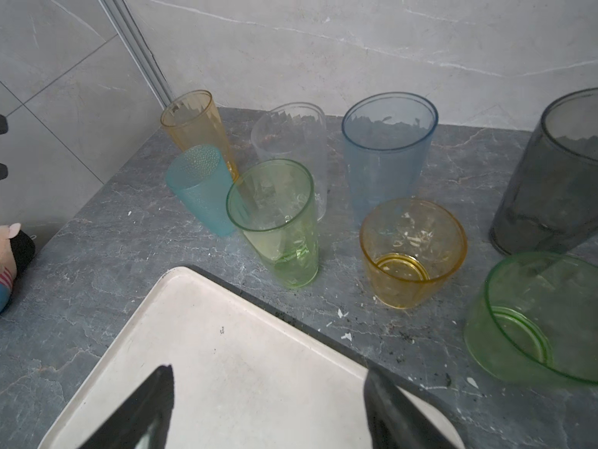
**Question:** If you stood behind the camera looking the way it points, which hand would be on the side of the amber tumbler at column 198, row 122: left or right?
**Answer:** left

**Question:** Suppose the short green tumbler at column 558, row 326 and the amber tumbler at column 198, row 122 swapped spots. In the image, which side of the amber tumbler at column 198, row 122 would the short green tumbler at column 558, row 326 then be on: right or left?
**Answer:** left

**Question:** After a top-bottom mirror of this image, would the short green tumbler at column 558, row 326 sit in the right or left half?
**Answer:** right

